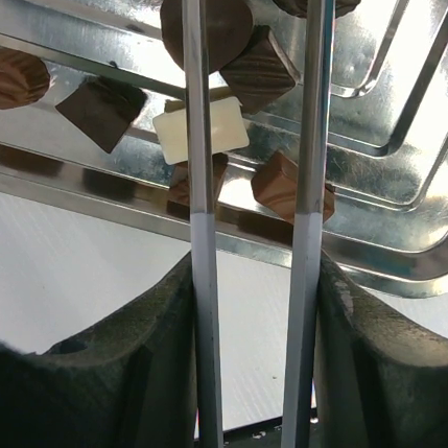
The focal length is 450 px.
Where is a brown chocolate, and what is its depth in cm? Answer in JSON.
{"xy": [103, 105], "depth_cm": 17.2}
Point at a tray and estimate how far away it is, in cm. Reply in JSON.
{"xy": [439, 156], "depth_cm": 20.7}
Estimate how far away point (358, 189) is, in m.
0.215
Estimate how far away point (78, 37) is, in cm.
18.5
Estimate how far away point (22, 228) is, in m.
0.224
